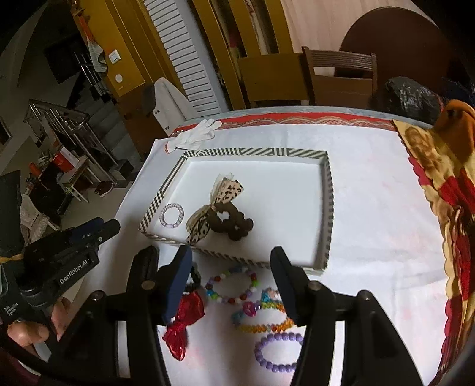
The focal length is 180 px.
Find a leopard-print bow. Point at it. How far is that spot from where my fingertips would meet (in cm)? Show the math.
Where the fingertips would meet: pixel (230, 253), depth: about 12.9 cm
Leopard-print bow: pixel (226, 189), depth: about 31.9 cm
Ahead = object depth - fingertip depth = 31.9 - 12.9 = 19.0 cm
Right of the fingertips: about -0.6 cm
Down from the fingertips: about -6.0 cm
Straight-line distance = sqrt(ahead^2 + right^2 + down^2) = sqrt(19.0^2 + (-0.6)^2 + (-6.0)^2) = 19.9 cm
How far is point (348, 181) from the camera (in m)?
0.293
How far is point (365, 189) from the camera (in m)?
0.271
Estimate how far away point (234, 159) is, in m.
0.402
